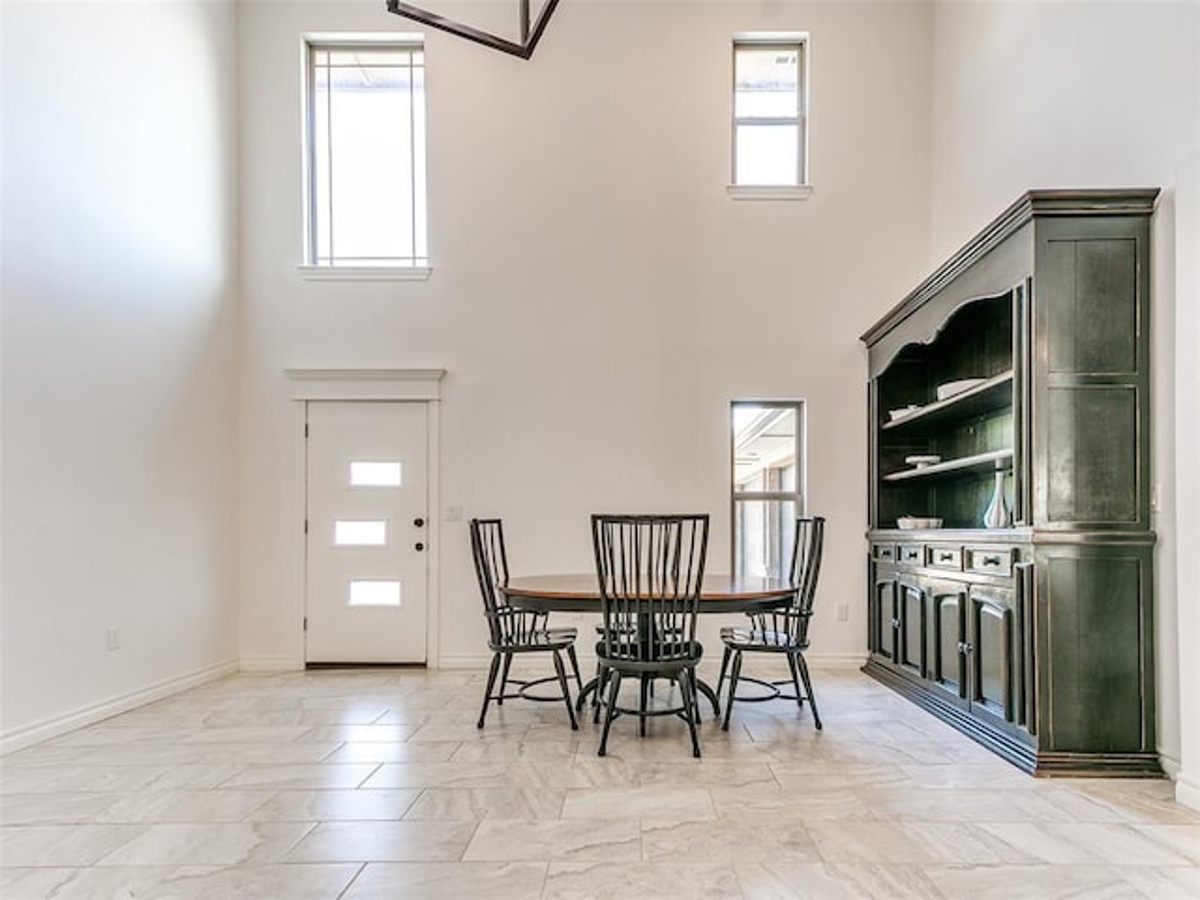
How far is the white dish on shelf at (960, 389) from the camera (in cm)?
415.2
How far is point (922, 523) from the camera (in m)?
4.63
